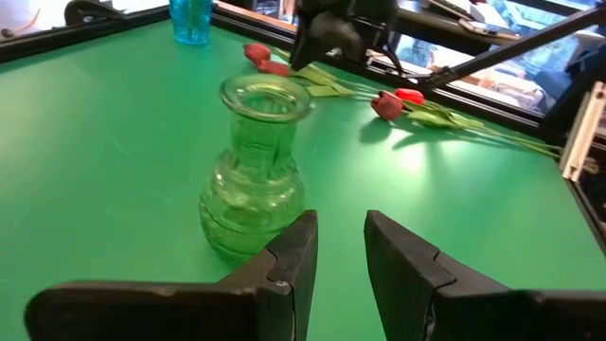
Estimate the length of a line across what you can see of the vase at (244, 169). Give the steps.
Actual size ≈ 5.4 cm
Endpoints: (215, 167), (299, 173)
Size in pixels = √((299 − 215)² + (173 − 167)²) = 84 px
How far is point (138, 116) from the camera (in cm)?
34.4
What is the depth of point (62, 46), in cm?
42.4
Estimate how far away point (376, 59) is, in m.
0.602
